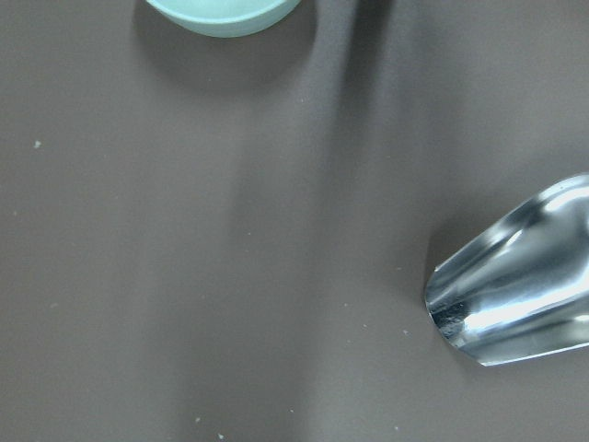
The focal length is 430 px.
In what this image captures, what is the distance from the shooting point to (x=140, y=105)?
12.16 inches

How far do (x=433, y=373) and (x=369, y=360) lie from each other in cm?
4.4

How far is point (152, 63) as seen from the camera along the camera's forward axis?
0.31 metres

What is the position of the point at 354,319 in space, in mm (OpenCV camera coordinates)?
(41, 69, 292)

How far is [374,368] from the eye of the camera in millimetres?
290

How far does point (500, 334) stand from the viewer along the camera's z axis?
0.897 ft

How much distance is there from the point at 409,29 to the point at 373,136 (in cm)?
8.1

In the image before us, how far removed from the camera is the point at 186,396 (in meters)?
0.29

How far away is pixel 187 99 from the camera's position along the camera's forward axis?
30.7cm

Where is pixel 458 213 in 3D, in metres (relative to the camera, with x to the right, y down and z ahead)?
(0.112, -0.004, 0.293)

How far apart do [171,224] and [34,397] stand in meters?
0.16

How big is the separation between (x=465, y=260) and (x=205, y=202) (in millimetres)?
180

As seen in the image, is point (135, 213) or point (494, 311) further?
point (135, 213)

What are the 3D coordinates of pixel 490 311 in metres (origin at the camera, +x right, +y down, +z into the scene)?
(0.127, 0.060, 0.276)

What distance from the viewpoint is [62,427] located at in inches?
11.76

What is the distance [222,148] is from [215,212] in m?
0.05

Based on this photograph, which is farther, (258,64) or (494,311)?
(258,64)

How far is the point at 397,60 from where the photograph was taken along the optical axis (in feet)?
0.99

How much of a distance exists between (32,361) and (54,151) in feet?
0.50

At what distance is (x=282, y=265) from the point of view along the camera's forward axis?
297 millimetres

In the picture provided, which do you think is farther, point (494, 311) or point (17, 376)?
point (17, 376)
